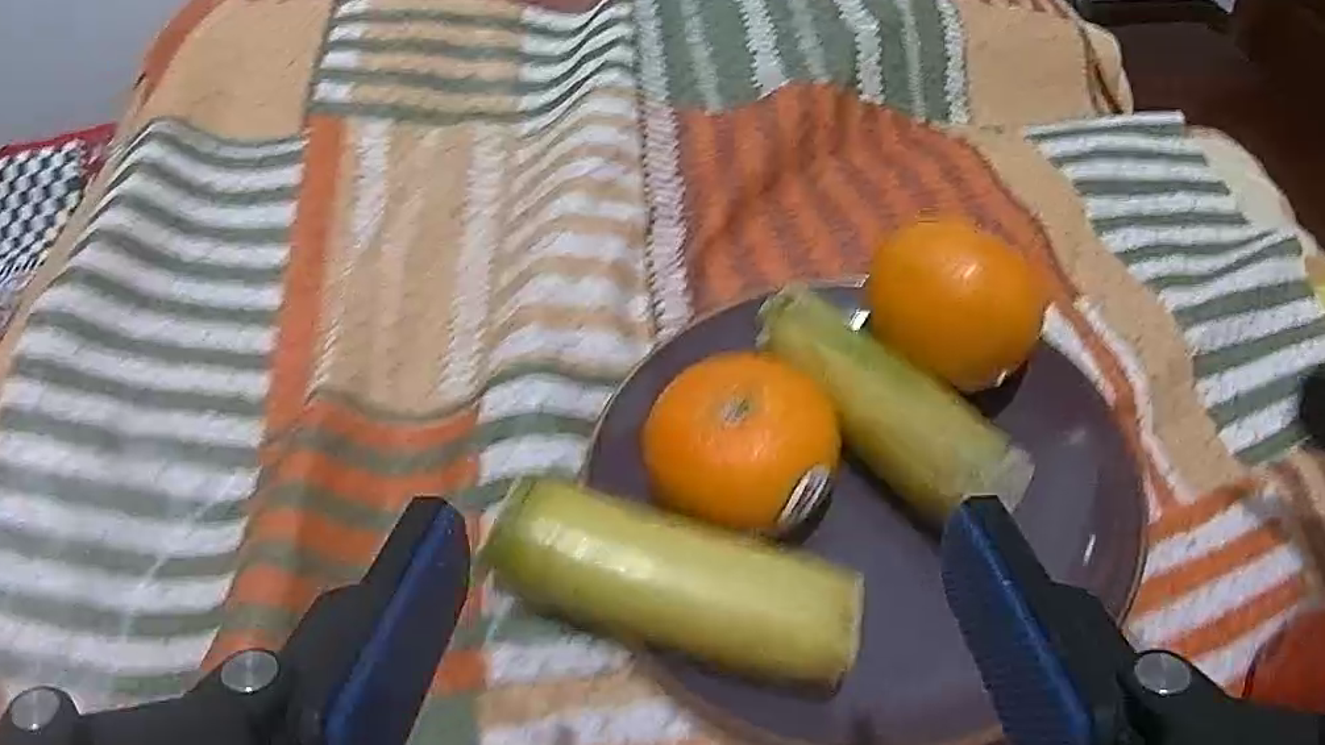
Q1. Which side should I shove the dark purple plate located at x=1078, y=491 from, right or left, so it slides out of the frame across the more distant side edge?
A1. right

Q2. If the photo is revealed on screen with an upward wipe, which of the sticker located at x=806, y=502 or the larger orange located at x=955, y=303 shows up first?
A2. the sticker

